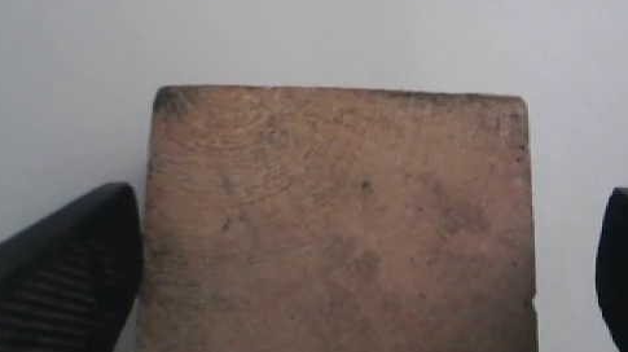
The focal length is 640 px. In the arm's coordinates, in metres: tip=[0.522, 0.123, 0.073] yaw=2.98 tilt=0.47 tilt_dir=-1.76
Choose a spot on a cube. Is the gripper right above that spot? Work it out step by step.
Cube: pixel (337, 255)
Going straight down, the gripper lands at: (369, 260)
Offset right in the picture ~ -0.007 m
Offset up in the picture ~ 0.001 m
Picture right, in the arm's axes = (cos(yaw), sin(yaw)) = (cos(2.98), sin(2.98)) = (-0.987, 0.161)
Picture up, in the arm's axes = (-sin(yaw), cos(yaw)) = (-0.161, -0.987)
Move = offset right * picture right + offset up * picture up = -0.007 * (-0.987, 0.161) + 0.001 * (-0.161, -0.987) = (0.007, -0.002) m
New position = tip + move = (0.522, 0.123) + (0.007, -0.002) = (0.529, 0.121) m
Length of the move = sqrt(0.007**2 + (-0.002)**2) = 0.007 m
Lined up (within 0.02 m)? 0.007 < 0.02, so yes
